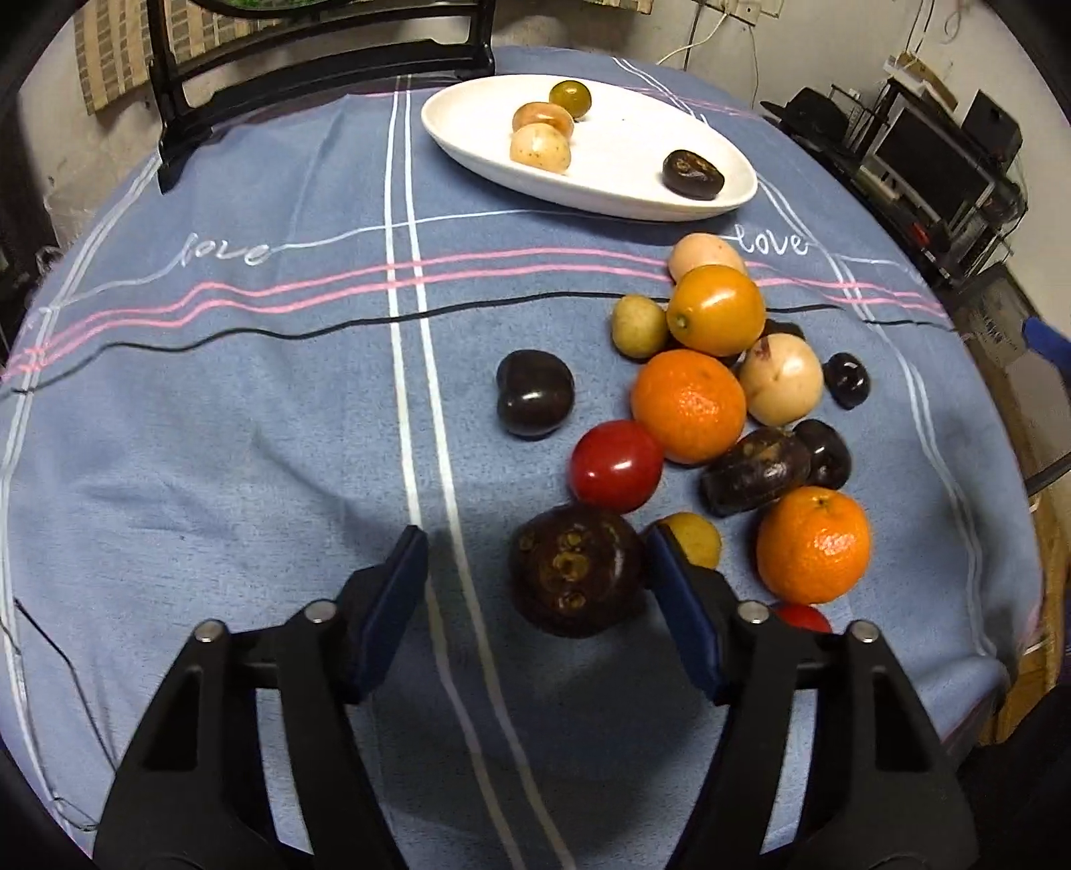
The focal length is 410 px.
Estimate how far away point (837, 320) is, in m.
0.208
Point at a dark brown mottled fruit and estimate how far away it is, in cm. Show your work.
Location: (574, 557)
Edges: (509, 572), (642, 570)
Span in the image = sqrt((642 - 509)**2 + (572 - 570)**2) = 133 px
Physical span ~ 3.7 cm
Distance = focal length * physical span / span in the image = 410 * 3.7 / 133 = 11.4 cm
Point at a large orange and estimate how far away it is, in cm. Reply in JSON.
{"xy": [715, 312], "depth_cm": 13.6}
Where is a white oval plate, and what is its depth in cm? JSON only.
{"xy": [622, 140], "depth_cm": 28.5}
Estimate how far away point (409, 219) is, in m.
0.205
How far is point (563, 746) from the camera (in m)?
0.100
